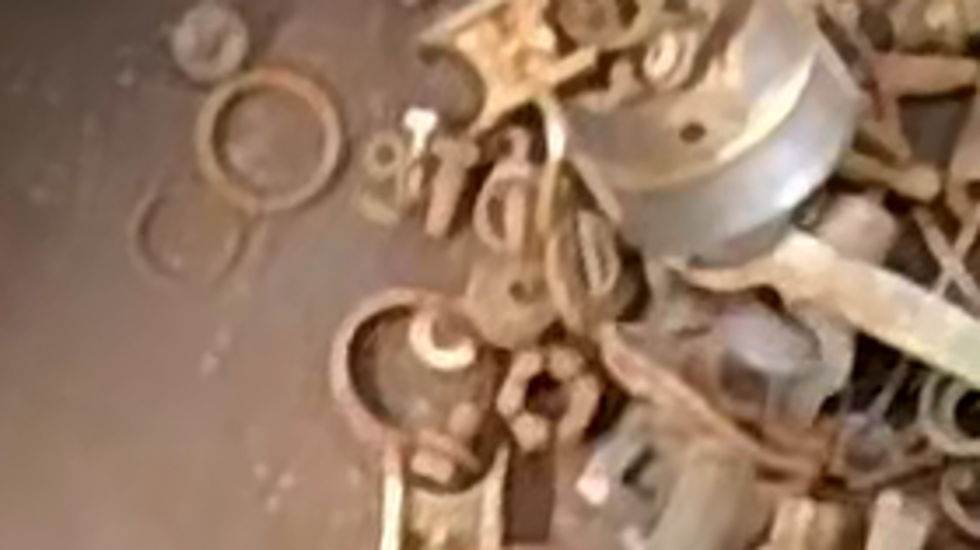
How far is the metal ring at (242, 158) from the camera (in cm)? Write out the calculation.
Endpoints: (270, 63), (270, 220)
True size: about 3.8 cm
Size in the image = 220 - 63 = 157 px
Focal length: about 2540 px
Distance from the camera = focal length * true size / size in the image = 2540 * 3.8 / 157 = 61.5 cm
